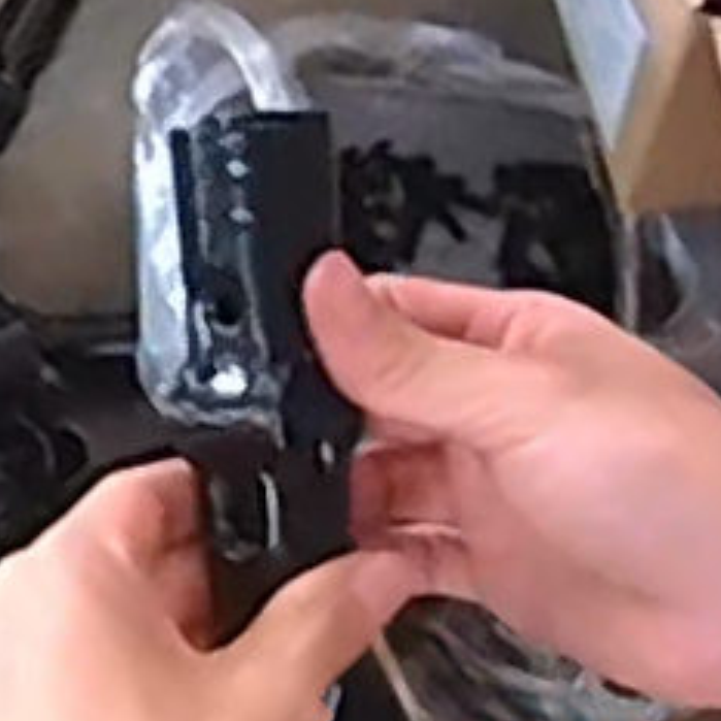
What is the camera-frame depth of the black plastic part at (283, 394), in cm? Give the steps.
Opposite edges: (212, 116), (261, 611)
True size across the view ≈ 11.2 cm
Size in pixels = √((261 − 212)² + (611 − 116)²) = 497 px
Focal length ≈ 1790 px
Distance = focal length × true size / size in pixels = 1790 × 11.2 / 497 = 40.3 cm
